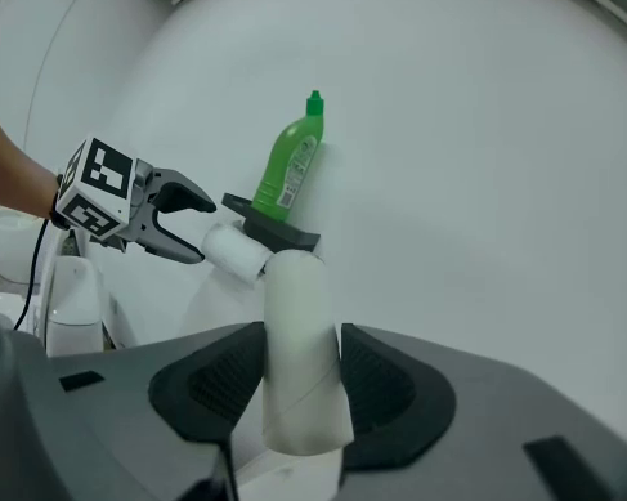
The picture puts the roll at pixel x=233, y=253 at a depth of 29 cm.
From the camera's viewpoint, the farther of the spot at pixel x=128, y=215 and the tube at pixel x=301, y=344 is the spot at pixel x=128, y=215.
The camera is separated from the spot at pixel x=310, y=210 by 35 cm.
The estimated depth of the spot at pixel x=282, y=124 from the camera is 37 cm.
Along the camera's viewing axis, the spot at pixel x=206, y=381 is 6 cm out.
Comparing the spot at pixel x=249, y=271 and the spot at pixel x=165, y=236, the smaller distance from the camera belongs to the spot at pixel x=165, y=236.
